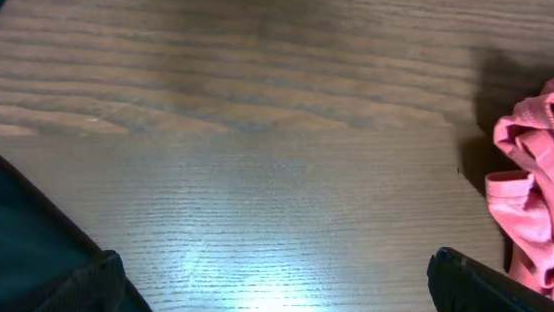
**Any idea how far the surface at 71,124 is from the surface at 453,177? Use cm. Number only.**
29.5

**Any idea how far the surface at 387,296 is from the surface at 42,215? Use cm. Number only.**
26.8

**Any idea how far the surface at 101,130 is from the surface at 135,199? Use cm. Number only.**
5.4

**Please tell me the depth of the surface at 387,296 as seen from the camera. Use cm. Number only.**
26.9

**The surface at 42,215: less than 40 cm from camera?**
yes

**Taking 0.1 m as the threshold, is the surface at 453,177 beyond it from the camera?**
yes

